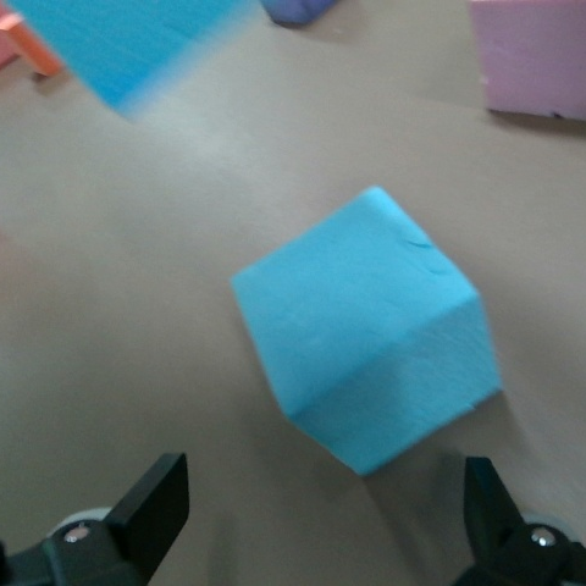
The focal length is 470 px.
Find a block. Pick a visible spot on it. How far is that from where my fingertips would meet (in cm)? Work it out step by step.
Where the fingertips would meet: pixel (330, 466), depth ≈ 16.4 cm
Block: pixel (368, 326), depth ≈ 13.3 cm
Forward = object depth − fingertip depth = 13.3 − 16.4 = -3.1 cm
Right of the fingertips ≈ 1.3 cm
Down from the fingertips ≈ -5.1 cm
Total distance = √(forward² + right² + down²) = √((-3.1)² + 1.3² + (-5.1)²) = 6.1 cm
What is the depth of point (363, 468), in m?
0.164
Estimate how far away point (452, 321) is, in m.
0.131
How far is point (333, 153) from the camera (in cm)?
28.8
